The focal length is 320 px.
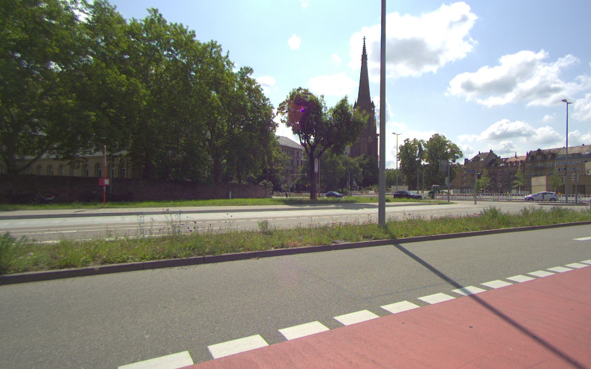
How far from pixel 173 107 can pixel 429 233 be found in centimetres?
3117

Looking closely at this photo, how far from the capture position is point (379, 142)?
9611 mm

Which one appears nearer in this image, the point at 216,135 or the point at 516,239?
the point at 516,239

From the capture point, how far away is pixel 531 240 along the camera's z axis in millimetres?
8837

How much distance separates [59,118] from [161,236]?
964 inches

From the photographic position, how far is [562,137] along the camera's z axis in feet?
131

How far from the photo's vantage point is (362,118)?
1202 inches

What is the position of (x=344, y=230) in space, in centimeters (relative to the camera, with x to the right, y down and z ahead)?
(128, 115, 833)

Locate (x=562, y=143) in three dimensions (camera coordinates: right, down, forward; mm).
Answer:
(33817, -4987, 40018)

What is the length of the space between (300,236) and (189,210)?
1265cm

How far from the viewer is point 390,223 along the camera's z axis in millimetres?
9353

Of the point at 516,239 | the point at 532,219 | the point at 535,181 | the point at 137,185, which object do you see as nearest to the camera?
the point at 516,239

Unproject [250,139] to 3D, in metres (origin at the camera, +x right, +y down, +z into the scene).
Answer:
(-6.18, -5.99, 43.99)

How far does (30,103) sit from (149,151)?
1112cm

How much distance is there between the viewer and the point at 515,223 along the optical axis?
38.3 feet

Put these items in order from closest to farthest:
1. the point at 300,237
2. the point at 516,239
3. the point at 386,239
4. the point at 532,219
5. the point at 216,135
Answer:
the point at 300,237 < the point at 386,239 < the point at 516,239 < the point at 532,219 < the point at 216,135

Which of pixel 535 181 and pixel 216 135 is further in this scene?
pixel 535 181

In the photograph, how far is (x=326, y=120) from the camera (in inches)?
1215

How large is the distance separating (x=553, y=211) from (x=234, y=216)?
15064mm

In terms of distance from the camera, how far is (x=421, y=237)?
8742 millimetres

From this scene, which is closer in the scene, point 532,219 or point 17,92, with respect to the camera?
point 532,219

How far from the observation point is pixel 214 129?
50538mm

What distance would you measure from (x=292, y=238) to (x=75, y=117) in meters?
23.1
